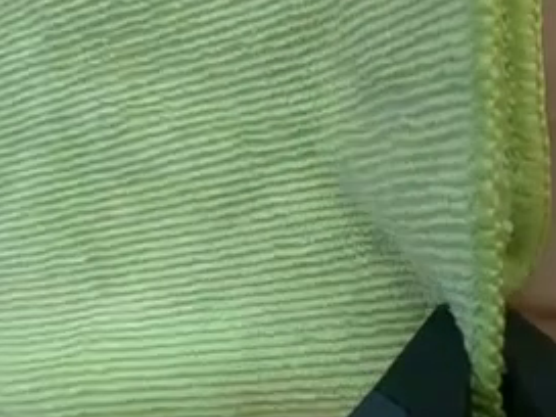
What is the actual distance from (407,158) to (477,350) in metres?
0.037

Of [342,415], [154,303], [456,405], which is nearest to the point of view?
[456,405]

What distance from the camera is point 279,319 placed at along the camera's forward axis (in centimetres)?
12.8

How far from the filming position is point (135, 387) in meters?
0.139

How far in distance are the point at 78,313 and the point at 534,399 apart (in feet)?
0.344

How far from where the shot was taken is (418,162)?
10.7cm

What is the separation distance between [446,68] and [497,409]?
5.3 centimetres

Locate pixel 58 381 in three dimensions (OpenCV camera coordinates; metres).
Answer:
(-0.044, 0.035, 0.147)

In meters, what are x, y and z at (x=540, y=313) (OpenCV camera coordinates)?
(0.048, 0.019, 0.116)

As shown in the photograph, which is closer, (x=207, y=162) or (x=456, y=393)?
(x=456, y=393)

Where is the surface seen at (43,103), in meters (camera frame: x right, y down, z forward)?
(-0.047, -0.022, 0.150)

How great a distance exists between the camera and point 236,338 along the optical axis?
0.131m

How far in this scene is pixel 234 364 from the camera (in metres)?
0.130

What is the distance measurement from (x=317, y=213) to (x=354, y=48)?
0.031m

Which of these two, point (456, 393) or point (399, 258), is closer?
point (456, 393)

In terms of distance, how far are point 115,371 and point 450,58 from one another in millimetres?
90

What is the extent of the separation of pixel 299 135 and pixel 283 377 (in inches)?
1.77

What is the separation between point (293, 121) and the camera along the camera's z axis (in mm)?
128

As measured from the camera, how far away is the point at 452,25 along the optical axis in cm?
10.3

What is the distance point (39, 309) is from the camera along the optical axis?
153 millimetres

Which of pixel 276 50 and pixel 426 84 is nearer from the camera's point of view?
pixel 426 84

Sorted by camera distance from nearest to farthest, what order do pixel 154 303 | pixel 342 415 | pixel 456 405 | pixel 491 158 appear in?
1. pixel 456 405
2. pixel 491 158
3. pixel 342 415
4. pixel 154 303

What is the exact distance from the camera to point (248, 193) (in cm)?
13.2
